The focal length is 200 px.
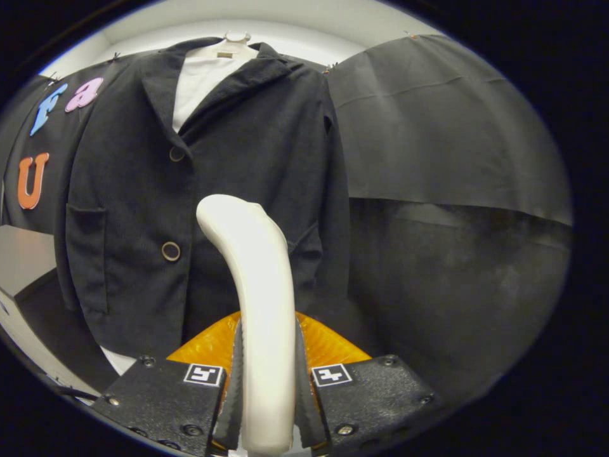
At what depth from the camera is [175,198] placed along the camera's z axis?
184 millimetres

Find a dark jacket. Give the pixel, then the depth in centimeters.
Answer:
(141,190), 16.5 centimeters

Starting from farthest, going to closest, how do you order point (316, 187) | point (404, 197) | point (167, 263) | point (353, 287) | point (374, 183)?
point (353, 287) > point (374, 183) > point (404, 197) > point (316, 187) > point (167, 263)

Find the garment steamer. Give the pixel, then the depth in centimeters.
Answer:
[254,273], 11.8 centimeters

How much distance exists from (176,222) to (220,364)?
0.17 metres

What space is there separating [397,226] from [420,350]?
0.38 metres

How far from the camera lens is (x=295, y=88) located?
0.22m

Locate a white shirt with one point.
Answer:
(198,79)

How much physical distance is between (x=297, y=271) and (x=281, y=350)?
166 millimetres

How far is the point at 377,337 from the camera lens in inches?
20.38

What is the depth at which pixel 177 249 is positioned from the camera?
0.19 m

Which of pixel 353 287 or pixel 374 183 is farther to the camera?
pixel 353 287

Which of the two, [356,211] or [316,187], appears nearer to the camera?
[316,187]

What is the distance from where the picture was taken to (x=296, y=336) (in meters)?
0.10

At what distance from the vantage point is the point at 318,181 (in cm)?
26.0

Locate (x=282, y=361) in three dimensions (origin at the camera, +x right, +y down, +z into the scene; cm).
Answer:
(-0.8, 8.2, 8.7)

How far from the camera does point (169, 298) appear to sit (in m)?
0.19

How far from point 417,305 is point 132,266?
540 mm

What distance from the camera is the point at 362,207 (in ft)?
1.74

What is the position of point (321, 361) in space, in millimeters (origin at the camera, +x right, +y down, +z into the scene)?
(11, 72, 77)

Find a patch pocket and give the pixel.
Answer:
(85, 254)
